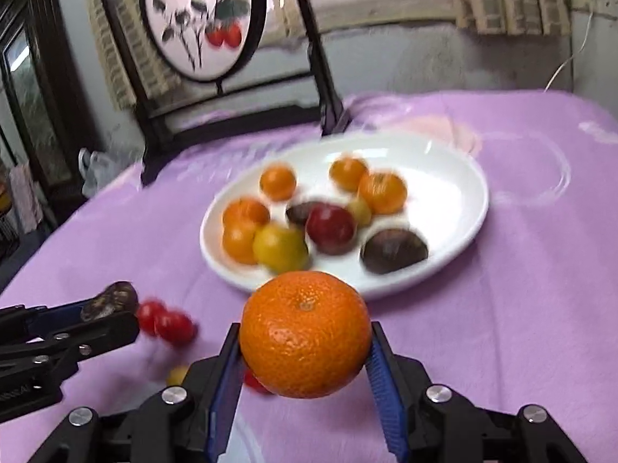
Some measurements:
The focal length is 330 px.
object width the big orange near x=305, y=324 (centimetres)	4
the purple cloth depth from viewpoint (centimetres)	15
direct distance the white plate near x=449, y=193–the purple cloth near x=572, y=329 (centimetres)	16
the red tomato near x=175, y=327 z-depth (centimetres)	22
